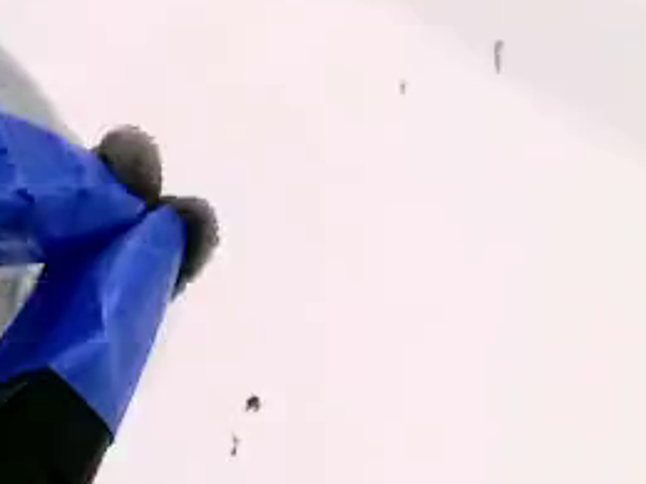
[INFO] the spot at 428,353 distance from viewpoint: 207 millimetres
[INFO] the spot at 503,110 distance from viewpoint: 222 millimetres
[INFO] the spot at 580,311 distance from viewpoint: 193 millimetres
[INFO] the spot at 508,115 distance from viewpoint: 221 millimetres
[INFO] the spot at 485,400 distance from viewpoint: 195 millimetres
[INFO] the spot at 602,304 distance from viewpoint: 190 millimetres
